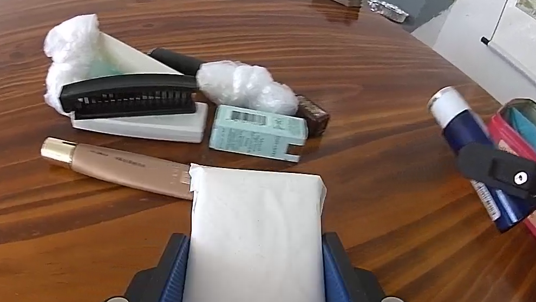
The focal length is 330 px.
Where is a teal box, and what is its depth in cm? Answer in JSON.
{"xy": [256, 132], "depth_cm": 23.6}
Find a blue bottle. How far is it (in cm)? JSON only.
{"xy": [460, 130], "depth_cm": 15.9}
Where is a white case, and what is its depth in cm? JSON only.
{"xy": [148, 128], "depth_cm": 23.6}
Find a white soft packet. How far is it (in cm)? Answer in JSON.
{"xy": [256, 217], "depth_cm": 12.0}
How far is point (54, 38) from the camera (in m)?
0.227
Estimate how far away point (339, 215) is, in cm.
22.0
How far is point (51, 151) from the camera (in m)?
0.200
